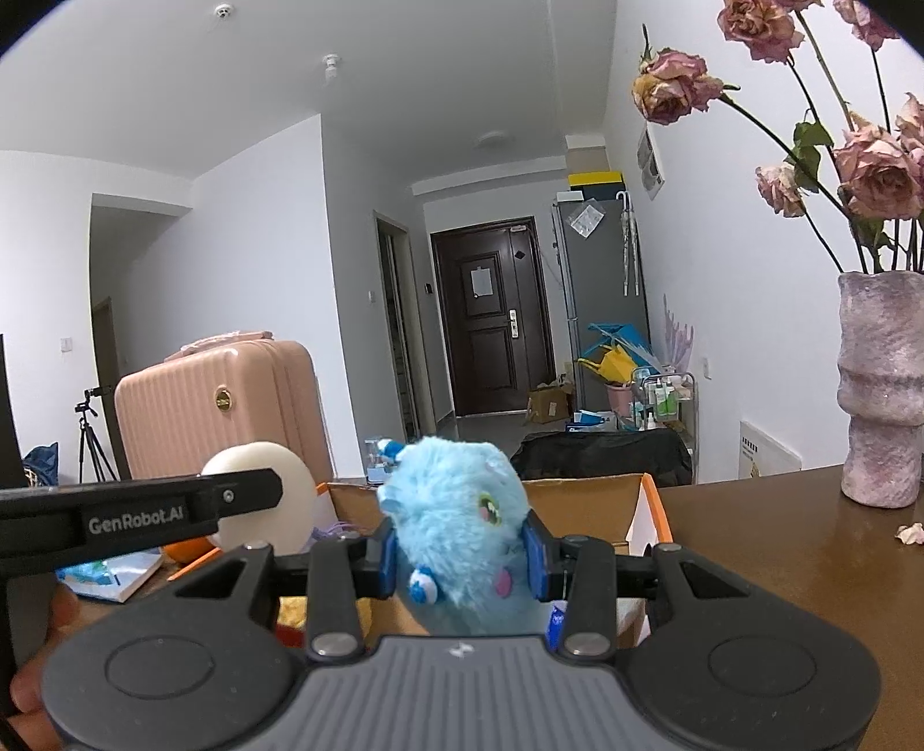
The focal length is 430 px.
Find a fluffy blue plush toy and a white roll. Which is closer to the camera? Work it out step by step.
Fluffy blue plush toy: pixel (457, 504), depth ≈ 11.1 cm
White roll: pixel (287, 525), depth ≈ 18.2 cm
Depths: 11.1 < 18.2
Closer to the camera: fluffy blue plush toy
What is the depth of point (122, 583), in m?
0.322
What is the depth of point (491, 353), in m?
4.688
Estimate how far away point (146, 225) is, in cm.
285.0
